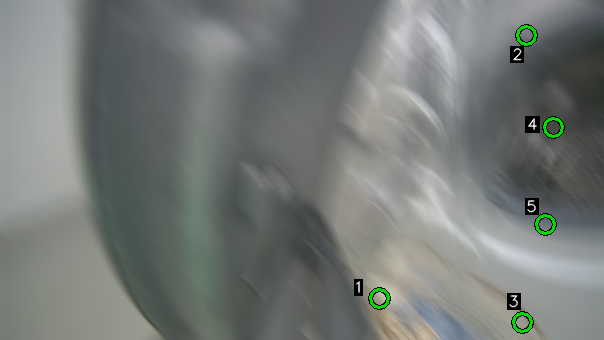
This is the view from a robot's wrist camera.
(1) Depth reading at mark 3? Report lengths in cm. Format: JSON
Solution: {"result_cm": 43.4}
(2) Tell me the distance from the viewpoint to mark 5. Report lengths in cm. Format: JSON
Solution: {"result_cm": 40.2}
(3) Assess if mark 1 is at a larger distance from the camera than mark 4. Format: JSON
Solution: {"result": false}
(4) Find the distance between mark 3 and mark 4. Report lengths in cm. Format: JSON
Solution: {"result_cm": 48.5}
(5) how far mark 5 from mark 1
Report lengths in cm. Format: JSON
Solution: {"result_cm": 33.6}
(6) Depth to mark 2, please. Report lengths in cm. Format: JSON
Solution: {"result_cm": 31.2}
